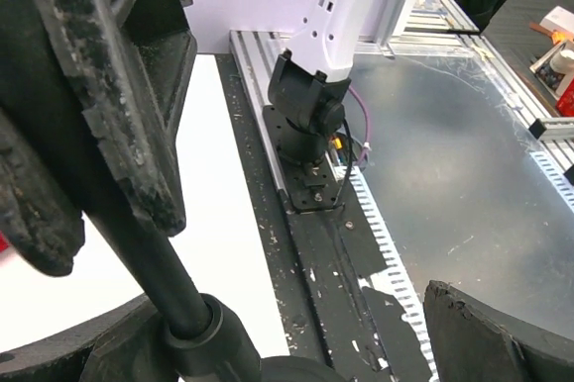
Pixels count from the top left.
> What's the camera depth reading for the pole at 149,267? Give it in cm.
roughly 8.4 centimeters
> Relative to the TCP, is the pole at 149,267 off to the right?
no
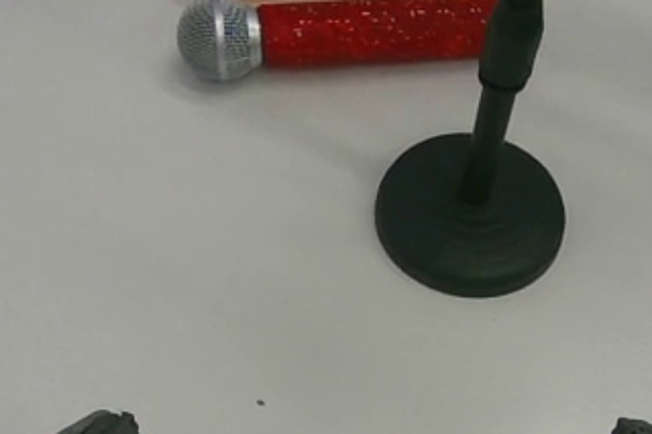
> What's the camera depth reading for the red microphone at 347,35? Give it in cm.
roughly 49.7 centimeters
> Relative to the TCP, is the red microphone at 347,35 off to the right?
no
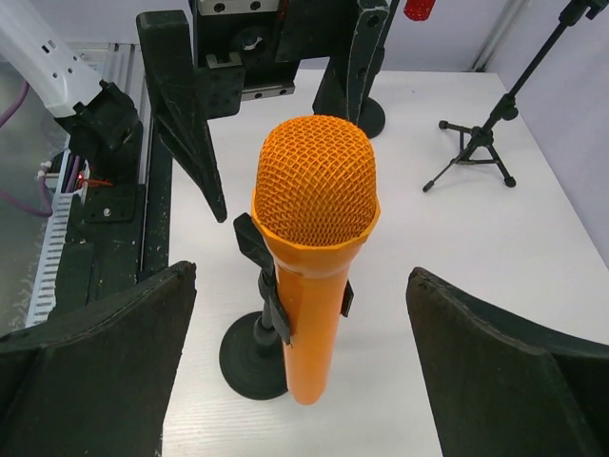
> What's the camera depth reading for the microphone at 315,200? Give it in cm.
roughly 12.2 centimeters
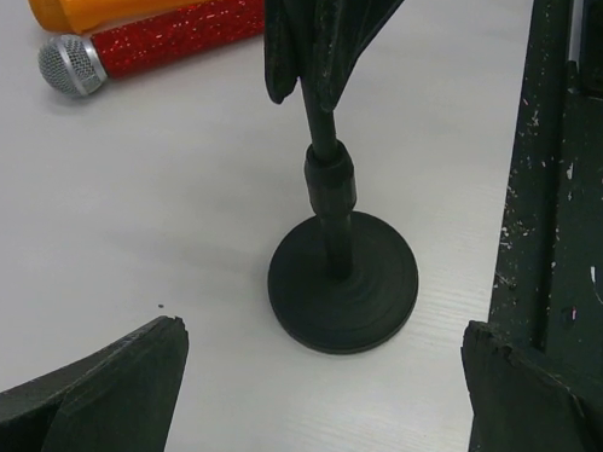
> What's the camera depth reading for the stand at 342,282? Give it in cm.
roughly 34.1 centimeters
